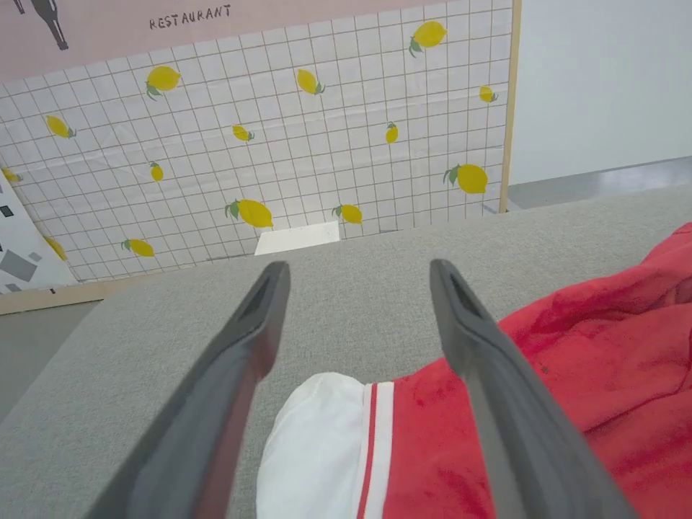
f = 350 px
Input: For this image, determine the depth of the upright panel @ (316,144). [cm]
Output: 86.7 centimeters
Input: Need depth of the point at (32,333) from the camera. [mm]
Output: 1029 millimeters
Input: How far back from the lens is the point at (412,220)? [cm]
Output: 99.5 centimeters
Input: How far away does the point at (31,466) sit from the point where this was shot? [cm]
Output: 25.7 centimeters
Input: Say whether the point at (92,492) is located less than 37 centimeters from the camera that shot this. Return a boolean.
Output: true
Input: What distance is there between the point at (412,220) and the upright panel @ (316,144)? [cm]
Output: 34.2 centimeters
